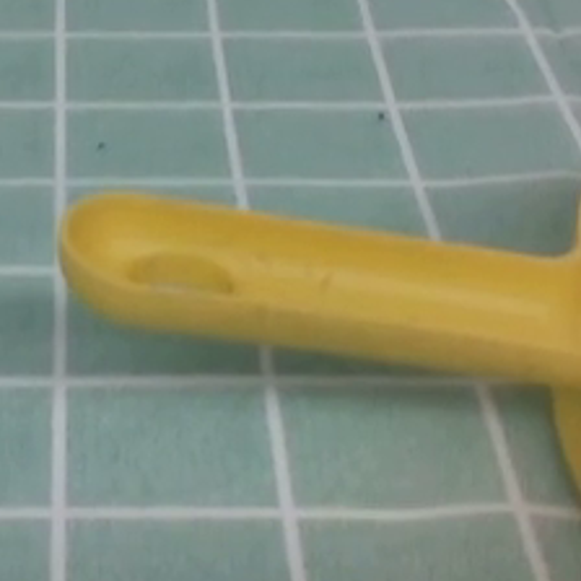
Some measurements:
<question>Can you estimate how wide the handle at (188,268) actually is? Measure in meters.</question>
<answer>roughly 0.027 metres</answer>
